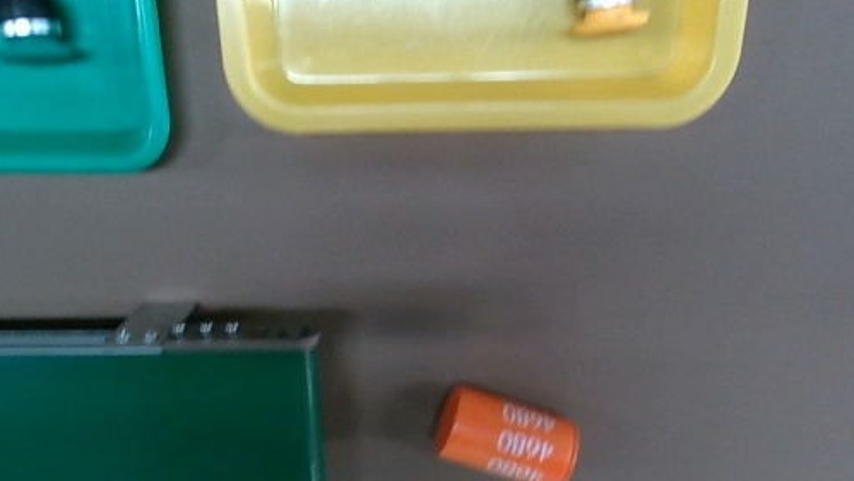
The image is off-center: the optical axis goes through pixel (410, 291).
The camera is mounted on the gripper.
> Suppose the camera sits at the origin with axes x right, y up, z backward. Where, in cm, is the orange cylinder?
(5.0, -8.6, -40.1)
